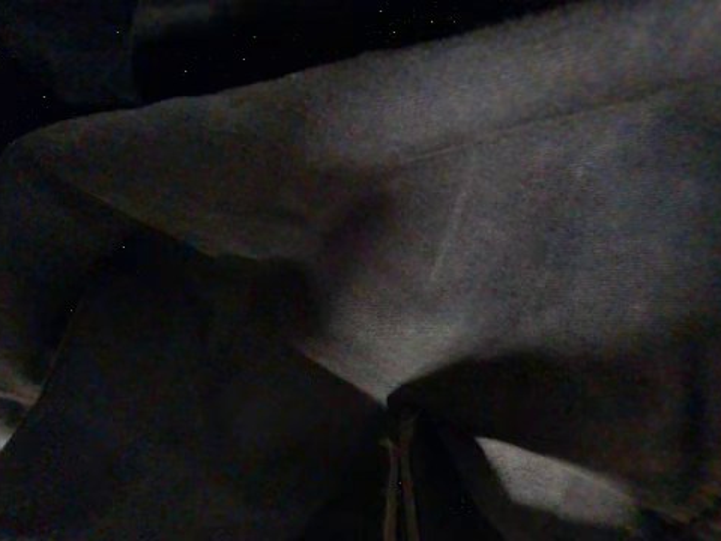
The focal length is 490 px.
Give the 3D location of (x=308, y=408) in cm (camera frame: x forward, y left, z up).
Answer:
(11.4, 1.2, -3.2)

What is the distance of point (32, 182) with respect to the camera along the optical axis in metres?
0.124

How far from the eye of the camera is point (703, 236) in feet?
0.240

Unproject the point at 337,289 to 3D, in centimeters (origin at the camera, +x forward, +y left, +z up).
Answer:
(10.4, 0.5, -0.4)

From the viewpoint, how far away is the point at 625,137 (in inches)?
2.93

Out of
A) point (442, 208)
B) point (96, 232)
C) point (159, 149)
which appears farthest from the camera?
point (96, 232)

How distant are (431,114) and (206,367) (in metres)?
0.085

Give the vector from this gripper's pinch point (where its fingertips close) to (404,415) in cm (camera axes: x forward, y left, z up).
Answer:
(-0.6, -0.1, 0.8)

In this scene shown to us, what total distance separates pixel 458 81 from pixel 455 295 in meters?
0.038

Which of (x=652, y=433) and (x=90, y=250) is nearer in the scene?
(x=652, y=433)

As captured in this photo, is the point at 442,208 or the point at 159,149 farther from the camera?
the point at 159,149

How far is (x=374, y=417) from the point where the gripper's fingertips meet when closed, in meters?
0.013

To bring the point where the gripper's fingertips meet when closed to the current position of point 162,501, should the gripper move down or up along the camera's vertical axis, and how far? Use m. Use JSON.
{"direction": "down", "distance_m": 0.025}

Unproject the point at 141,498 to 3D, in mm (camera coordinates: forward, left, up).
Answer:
(131, 57, -59)

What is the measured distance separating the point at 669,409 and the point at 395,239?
57 mm

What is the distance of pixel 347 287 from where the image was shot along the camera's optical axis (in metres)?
0.103

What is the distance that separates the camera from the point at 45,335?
0.151m

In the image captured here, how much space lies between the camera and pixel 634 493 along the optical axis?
8.7cm

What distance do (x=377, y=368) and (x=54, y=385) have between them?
9.5 cm

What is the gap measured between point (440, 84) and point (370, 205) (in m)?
0.026

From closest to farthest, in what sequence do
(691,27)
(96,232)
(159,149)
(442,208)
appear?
(691,27) < (442,208) < (159,149) < (96,232)

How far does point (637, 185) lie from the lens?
0.076m

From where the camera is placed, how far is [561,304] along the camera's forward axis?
0.275 ft

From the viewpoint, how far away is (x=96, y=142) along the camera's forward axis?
0.378 ft

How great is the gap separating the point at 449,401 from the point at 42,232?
112 mm

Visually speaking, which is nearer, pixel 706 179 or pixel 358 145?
pixel 706 179

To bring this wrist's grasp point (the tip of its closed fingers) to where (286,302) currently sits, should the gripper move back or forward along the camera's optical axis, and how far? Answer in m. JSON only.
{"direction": "forward", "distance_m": 0.019}
